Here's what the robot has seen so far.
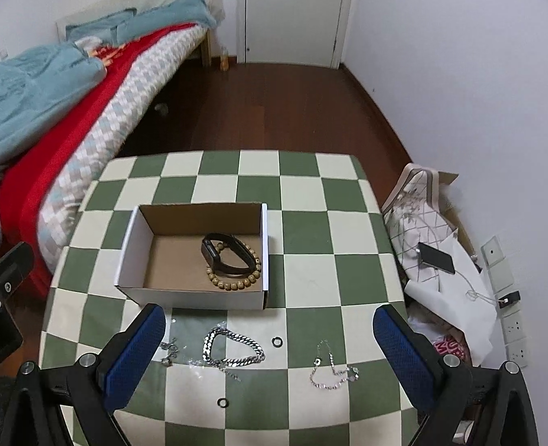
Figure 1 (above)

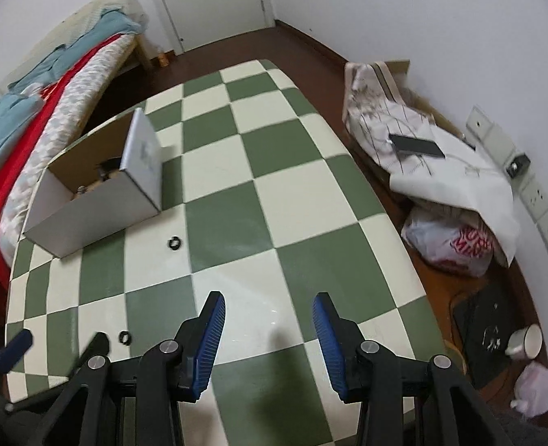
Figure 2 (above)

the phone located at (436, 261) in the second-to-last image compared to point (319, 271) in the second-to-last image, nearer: point (319, 271) in the second-to-last image
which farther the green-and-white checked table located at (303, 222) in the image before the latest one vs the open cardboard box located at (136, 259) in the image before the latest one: the green-and-white checked table
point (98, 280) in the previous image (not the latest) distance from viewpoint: 312 millimetres
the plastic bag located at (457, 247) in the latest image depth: 469 millimetres
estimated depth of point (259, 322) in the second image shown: 179 millimetres
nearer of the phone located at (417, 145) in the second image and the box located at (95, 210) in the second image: the box
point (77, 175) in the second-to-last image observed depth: 436 millimetres
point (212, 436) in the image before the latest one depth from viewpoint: 210 millimetres
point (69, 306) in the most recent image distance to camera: 206 millimetres
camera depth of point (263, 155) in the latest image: 267 millimetres
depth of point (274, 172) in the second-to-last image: 460 millimetres
